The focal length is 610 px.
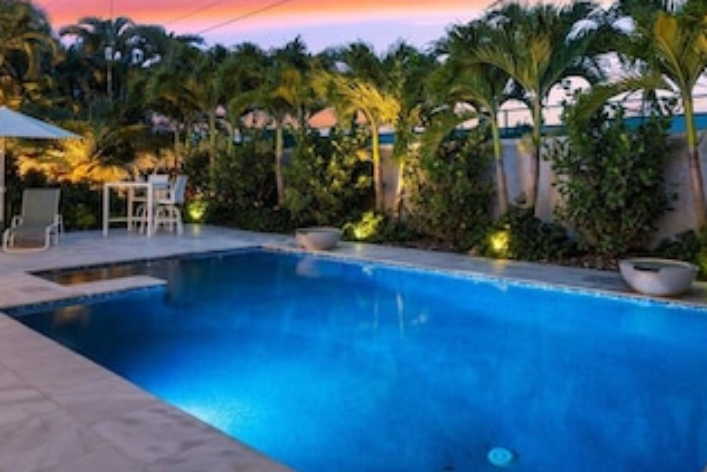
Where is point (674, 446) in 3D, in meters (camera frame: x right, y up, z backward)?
(2.07, -1.32, -3.99)

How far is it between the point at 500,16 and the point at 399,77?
2438mm

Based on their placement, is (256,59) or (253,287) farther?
(256,59)

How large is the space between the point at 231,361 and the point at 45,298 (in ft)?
9.09

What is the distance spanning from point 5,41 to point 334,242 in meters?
14.0

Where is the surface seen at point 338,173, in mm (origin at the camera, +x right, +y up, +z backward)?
(-269, 1381, -12980)

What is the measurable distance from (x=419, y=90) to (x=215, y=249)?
189 inches

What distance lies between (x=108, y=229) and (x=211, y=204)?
101 inches

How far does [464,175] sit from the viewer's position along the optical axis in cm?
1066

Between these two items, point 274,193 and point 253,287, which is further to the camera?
point 274,193

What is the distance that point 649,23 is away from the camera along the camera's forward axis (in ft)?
25.7

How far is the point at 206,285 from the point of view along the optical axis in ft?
30.9

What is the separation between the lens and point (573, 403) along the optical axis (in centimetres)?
481

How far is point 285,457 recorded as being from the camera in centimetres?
409

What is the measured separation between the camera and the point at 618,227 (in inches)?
349

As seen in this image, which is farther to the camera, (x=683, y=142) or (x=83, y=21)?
(x=83, y=21)

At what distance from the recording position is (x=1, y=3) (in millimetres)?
19282

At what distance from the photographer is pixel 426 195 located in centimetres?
1127

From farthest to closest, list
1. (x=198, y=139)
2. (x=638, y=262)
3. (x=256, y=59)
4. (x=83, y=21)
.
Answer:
(x=83, y=21) > (x=198, y=139) > (x=256, y=59) > (x=638, y=262)

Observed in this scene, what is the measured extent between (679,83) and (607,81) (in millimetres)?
1019

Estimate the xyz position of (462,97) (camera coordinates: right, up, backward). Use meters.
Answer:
(2.00, 2.56, -10.84)

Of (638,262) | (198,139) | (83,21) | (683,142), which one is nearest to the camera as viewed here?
(638,262)

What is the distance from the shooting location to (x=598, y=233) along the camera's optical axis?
357 inches
